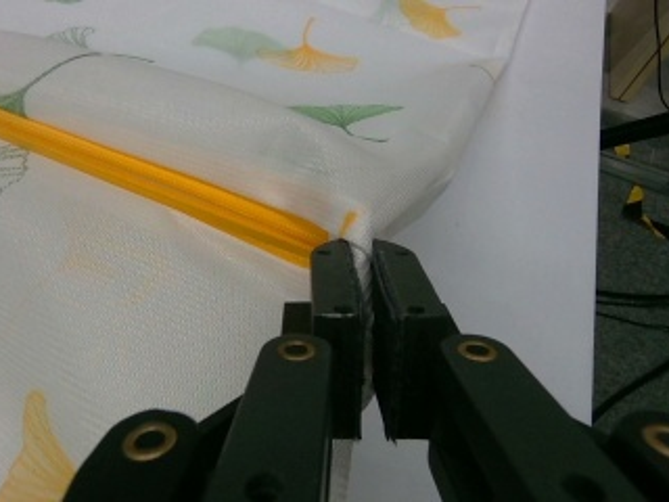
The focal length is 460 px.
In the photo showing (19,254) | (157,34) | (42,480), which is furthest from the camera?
(157,34)

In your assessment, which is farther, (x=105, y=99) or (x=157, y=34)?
(x=157, y=34)

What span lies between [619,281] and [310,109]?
1.016 metres

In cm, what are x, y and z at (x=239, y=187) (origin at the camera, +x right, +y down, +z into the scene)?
(-3.5, -2.4, 16.7)

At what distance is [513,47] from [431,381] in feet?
0.903

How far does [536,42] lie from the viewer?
0.294 metres

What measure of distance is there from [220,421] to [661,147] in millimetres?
1568

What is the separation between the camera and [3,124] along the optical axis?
0.184m

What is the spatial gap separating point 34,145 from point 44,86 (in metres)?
0.024

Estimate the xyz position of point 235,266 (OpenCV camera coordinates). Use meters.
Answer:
(-0.036, 0.006, 0.163)

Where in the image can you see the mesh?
(191,157)

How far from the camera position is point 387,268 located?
95 millimetres

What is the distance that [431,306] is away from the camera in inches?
3.17

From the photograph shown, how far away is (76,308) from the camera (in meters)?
0.144

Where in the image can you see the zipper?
[136, 174]

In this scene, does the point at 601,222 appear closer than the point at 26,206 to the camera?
No

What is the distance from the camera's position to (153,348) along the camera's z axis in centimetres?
13.6

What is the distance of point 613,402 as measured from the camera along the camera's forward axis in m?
0.840

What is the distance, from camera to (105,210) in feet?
0.563
